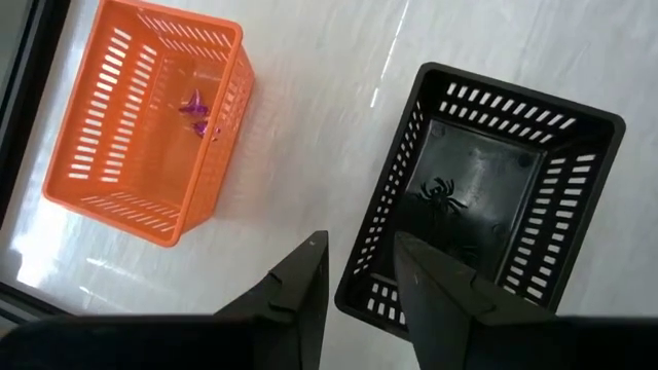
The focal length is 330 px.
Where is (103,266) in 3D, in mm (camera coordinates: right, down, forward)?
(-201, 69, 291)

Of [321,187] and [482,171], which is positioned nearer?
[482,171]

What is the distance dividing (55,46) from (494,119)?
15.36 inches

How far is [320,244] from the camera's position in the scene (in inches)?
3.73

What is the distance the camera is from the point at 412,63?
0.821 feet

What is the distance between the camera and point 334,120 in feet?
0.851

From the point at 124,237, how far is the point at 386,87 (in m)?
0.254

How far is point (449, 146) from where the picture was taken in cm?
24.0

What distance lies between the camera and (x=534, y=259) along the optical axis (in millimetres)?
202

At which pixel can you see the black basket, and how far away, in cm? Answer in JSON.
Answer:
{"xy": [494, 206], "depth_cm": 23.3}

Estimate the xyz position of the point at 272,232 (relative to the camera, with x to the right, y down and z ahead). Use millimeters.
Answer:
(-47, 35, 265)

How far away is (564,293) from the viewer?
225 millimetres

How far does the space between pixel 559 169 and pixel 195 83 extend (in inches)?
10.94

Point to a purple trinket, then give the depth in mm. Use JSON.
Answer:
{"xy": [195, 108], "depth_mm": 271}

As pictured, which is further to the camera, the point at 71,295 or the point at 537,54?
the point at 71,295

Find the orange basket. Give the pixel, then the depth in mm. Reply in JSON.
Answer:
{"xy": [144, 122], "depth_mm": 284}

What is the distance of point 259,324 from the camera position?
0.037 m

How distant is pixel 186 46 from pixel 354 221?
7.57 inches

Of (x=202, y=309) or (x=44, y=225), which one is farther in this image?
(x=44, y=225)

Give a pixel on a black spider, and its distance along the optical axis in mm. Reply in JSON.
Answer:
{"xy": [443, 195], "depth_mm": 239}

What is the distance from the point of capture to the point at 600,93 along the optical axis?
0.226m
